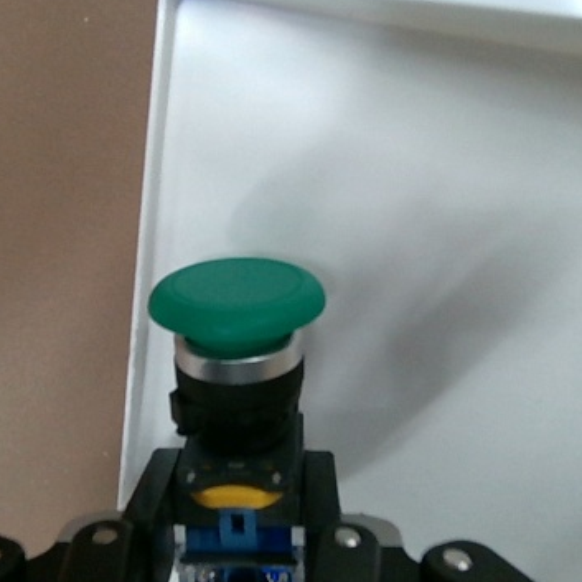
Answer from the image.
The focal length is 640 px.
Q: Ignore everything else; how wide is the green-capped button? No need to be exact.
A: Approx. 4 cm
